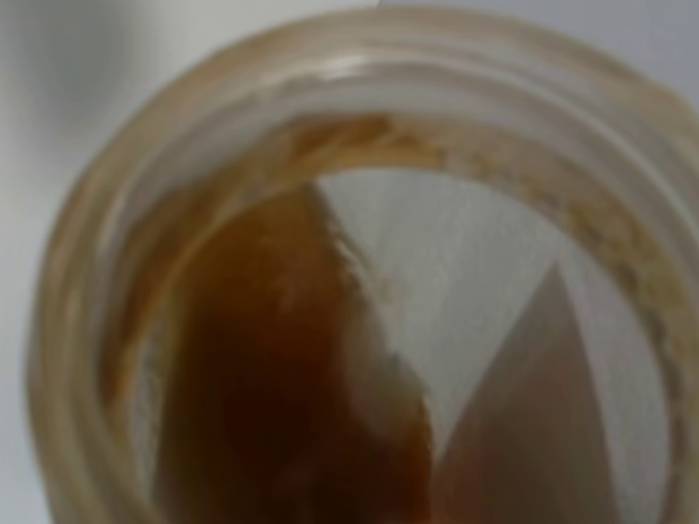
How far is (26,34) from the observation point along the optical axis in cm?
22.9

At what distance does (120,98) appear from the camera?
0.268m

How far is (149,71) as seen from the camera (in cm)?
27.9

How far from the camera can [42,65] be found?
0.237 metres

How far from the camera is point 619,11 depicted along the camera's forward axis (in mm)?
480

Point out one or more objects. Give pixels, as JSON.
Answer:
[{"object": "drink", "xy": [273, 393]}, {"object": "bottle", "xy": [82, 352]}]

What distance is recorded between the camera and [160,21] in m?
0.278

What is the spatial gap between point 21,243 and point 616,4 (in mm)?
374

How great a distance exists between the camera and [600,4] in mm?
483

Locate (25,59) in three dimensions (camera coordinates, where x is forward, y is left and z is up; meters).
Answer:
(0.231, 0.091, 0.057)

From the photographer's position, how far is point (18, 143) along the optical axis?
0.238 m

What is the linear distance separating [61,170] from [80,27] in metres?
0.043

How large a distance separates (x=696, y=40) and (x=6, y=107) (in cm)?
38.8

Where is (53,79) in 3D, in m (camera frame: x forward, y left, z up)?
(0.242, 0.087, 0.054)
